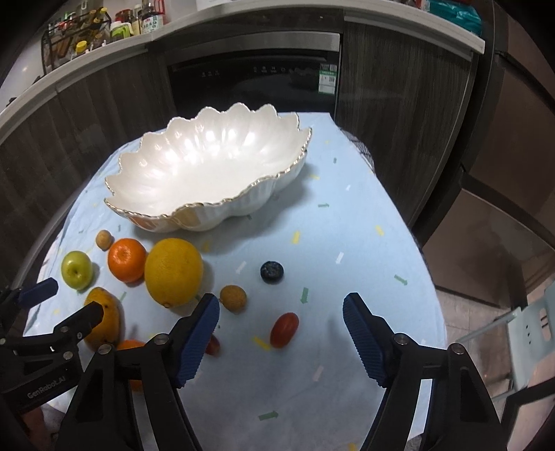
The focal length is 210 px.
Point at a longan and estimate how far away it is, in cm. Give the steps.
Pixel: (233, 297)
Opposite edges: (220, 292), (246, 304)
Size in the image = sqrt((246 - 220)**2 + (304 - 292)**2) = 29 px
Physical size ~ 2.4 cm
Depth = focal length * physical size / size in the image = 210 * 2.4 / 29 = 17.4 cm
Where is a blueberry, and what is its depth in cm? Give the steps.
Pixel: (271, 271)
Opposite edges: (259, 272), (283, 272)
Size in the image = 283 - 259 = 24 px
Physical size ~ 2.1 cm
Depth = focal length * physical size / size in the image = 210 * 2.1 / 24 = 18.4 cm
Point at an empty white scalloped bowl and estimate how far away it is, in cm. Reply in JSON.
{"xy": [208, 173], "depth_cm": 29.6}
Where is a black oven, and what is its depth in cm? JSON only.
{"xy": [253, 80], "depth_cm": 47.8}
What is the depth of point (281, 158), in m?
0.287
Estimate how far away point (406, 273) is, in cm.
18.7
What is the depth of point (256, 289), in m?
0.188
